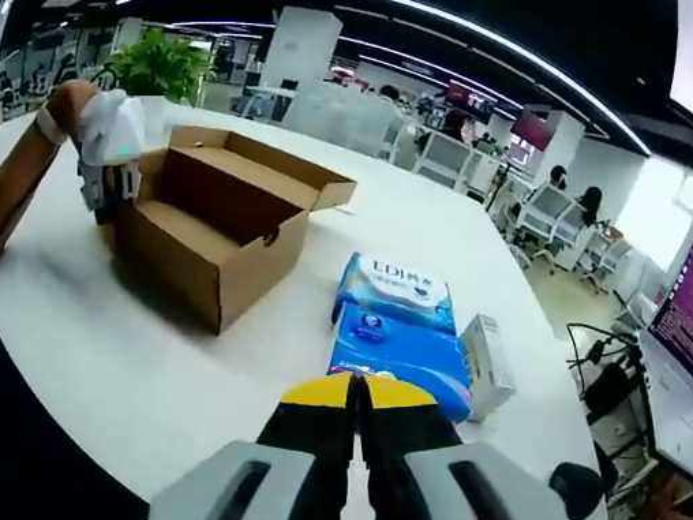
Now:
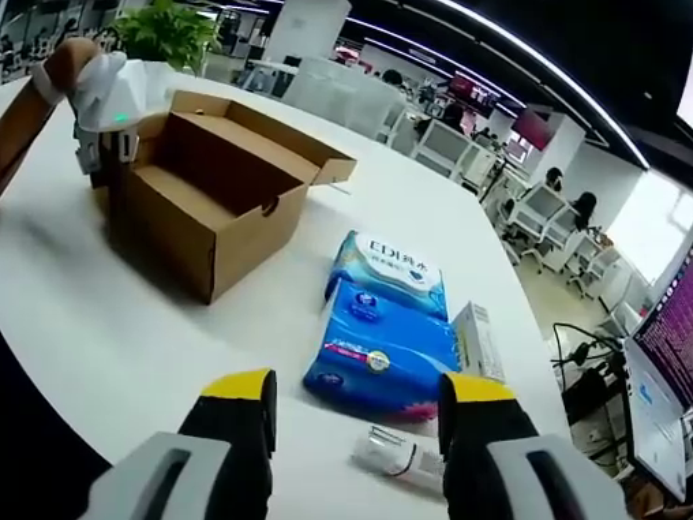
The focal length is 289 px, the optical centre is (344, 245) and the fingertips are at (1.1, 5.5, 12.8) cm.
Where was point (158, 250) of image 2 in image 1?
[166, 284]
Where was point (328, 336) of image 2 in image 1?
[334, 359]
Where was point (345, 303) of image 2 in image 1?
[351, 326]
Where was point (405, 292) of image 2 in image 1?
[411, 310]
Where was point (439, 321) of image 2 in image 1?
[447, 335]
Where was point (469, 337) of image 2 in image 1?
[479, 349]
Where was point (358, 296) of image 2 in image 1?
[363, 318]
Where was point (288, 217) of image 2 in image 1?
[291, 243]
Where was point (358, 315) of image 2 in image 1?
[364, 337]
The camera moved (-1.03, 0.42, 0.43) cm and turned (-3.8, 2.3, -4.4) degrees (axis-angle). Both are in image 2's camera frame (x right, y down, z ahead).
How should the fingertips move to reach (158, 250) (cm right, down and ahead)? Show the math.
Match in image 1: (166, 284)
Lens distortion: too large to triangulate
Estimated depth: about 26.1 cm
Right of the camera: about -19.7 cm
Down from the camera: about 0.5 cm
From the fingertips = (right, down, depth) - fingertips = (-19.7, 0.5, 26.1) - (1.1, 5.5, 12.8) = (-20.8, -5.0, 13.3) cm
Between the fingers? no
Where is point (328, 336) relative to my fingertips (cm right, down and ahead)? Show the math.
Match in image 1: (334, 359)
Lens distortion: small
Corrected for the turn = (334, 359) rotated by (3.8, -2.3, 4.4) degrees = (315, 336)
Disparity in x = 315 - 328 = -13 px
Pixels from centre = 315 - 344 = -29 px
Depth = (focal length * move right - pixels from centre * move ahead) / disparity = (289 * (-1.03) - (-29) * 0.43) / (-13) = (-297.67 - (-12.47)) / (-13) = -285.2 / (-13) = 21.9 cm
Right of the camera: about -1.3 cm
Down from the camera: about 7.2 cm
From the fingertips = (right, down, depth) - fingertips = (-1.3, 7.2, 21.9) - (1.1, 5.5, 12.8) = (-2.4, 1.7, 9.1) cm
Between the fingers? no
